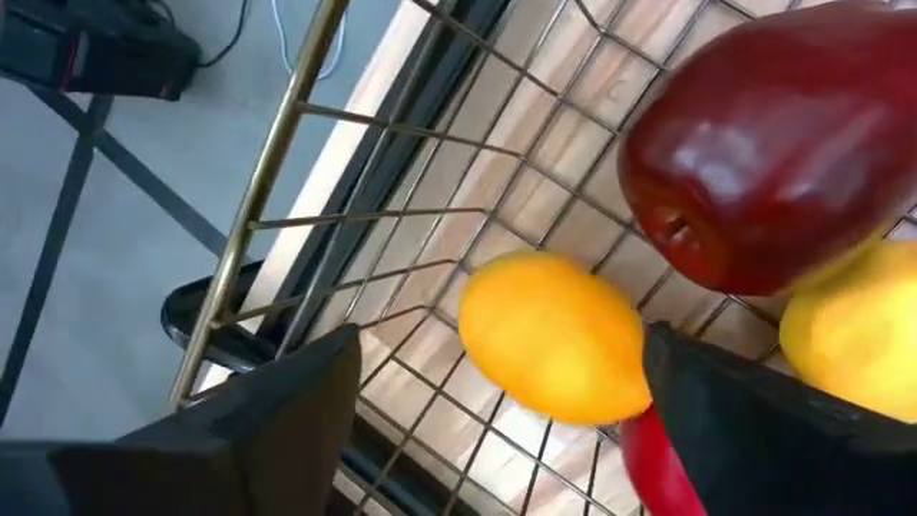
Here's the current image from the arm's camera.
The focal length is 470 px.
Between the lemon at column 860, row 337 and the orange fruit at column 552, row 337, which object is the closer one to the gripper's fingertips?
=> the orange fruit
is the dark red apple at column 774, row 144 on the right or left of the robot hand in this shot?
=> right
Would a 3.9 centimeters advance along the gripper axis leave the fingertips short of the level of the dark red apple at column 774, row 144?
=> no
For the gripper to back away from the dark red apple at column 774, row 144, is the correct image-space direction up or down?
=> down
